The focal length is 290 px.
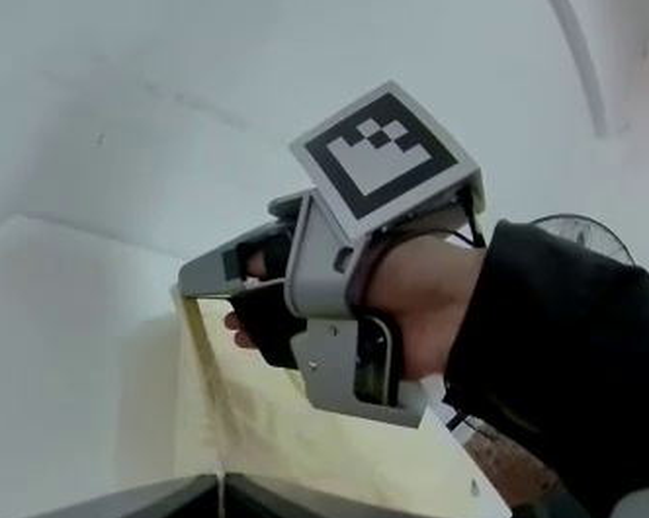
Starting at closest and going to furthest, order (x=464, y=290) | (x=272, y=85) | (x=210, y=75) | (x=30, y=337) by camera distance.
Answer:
(x=464, y=290), (x=30, y=337), (x=210, y=75), (x=272, y=85)

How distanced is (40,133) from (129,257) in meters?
0.270

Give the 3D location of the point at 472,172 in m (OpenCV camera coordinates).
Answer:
(0.060, -0.035, 0.124)

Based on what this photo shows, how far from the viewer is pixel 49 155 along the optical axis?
35.9 cm

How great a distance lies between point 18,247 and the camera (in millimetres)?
275

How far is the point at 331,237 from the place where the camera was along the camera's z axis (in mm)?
138

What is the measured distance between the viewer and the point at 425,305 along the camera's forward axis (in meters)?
0.141

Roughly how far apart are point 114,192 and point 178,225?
0.136 m

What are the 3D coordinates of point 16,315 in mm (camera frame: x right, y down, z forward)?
(-296, 38, 183)

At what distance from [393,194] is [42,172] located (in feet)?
1.819

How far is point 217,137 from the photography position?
20.35 inches

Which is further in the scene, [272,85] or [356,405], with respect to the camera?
[272,85]

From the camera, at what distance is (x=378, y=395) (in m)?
0.142

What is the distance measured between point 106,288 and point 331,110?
21.16 inches

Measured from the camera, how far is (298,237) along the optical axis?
0.465 ft

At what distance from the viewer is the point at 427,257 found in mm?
141

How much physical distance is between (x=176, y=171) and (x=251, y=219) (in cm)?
17.8

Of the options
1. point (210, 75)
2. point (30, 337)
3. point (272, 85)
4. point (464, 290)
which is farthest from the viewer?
point (272, 85)

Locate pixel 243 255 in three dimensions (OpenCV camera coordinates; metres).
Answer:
(-0.046, -0.003, 0.170)

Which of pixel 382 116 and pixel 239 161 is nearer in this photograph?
pixel 382 116

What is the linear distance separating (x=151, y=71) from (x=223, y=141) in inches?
6.87

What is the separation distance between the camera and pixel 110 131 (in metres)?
0.410

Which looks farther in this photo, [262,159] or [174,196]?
[262,159]
